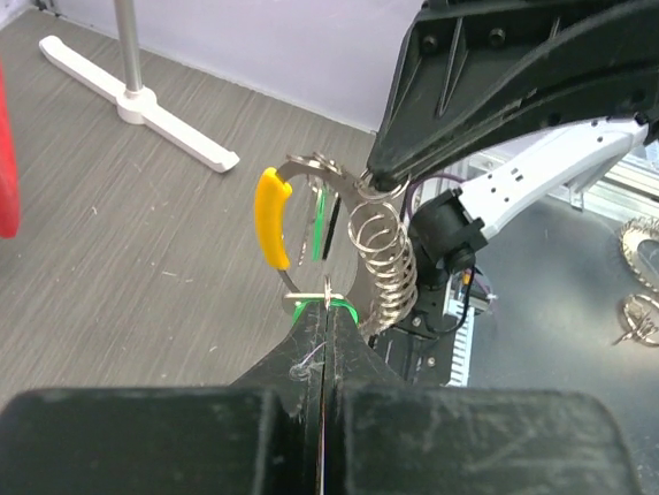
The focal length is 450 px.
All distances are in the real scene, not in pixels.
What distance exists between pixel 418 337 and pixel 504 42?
1.465 feet

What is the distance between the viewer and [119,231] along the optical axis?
22.81 inches

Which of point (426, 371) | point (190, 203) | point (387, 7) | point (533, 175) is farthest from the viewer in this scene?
point (387, 7)

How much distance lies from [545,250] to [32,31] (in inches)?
35.85

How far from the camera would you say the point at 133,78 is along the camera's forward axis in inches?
25.12

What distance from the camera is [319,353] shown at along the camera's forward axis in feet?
0.318

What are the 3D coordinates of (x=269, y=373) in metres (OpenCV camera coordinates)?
(-0.011, 0.024, 0.085)

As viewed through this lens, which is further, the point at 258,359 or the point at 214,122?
the point at 214,122

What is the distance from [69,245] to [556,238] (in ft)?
2.376

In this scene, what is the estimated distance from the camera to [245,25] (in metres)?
0.751

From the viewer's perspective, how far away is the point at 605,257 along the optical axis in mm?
746

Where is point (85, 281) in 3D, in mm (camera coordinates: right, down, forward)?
(-292, 41, 534)

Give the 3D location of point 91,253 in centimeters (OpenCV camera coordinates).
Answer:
(-29.5, 0.8, 55.5)

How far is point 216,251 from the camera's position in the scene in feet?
1.953

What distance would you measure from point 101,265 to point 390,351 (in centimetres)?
37.5

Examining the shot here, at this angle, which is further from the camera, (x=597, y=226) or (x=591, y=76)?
(x=597, y=226)

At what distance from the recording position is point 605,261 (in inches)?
29.19

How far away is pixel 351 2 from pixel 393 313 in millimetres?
609

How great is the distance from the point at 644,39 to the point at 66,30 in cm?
86.5

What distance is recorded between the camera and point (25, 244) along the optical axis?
1.779 feet

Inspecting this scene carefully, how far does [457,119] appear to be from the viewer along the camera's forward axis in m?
0.180

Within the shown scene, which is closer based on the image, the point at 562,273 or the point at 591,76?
the point at 591,76

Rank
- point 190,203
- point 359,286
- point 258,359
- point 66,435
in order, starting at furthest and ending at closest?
point 190,203 > point 258,359 > point 359,286 > point 66,435
